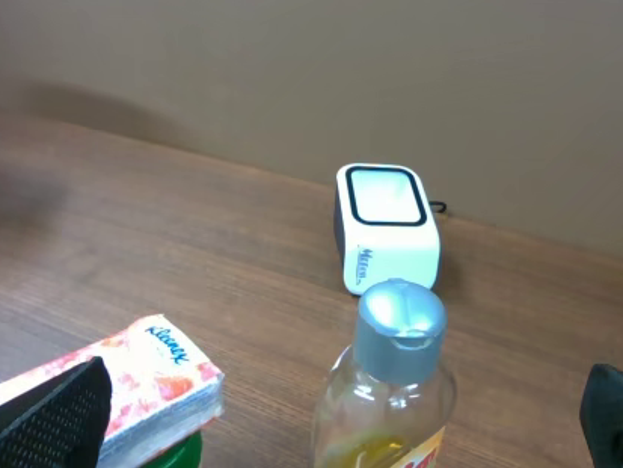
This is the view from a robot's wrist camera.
Query: Drawing a vertical line through the white box-shaped barcode scanner, how many of the red-and-white packet at column 165, row 376 and the white box-shaped barcode scanner lie strictly to its left in the picture: none or one?
Result: one
Query: If the picture were mirrored top-to-bottom, would the white box-shaped barcode scanner then sit nearer the top edge than the silver cap at column 400, row 328?
Result: no
Query: If this shot were printed on clear film and looked at from the back, would the white box-shaped barcode scanner appear on the right or left of the red-and-white packet at column 165, row 376?
Result: left
Query: Would the camera flash's light be stronger by the time it reached the white box-shaped barcode scanner than at the red-and-white packet at column 165, row 376?
Result: no
Query: Assuming the silver cap at column 400, row 328 and the white box-shaped barcode scanner were identical in real size, which would cover more pixels, the white box-shaped barcode scanner or the silver cap at column 400, row 328?
Result: the silver cap
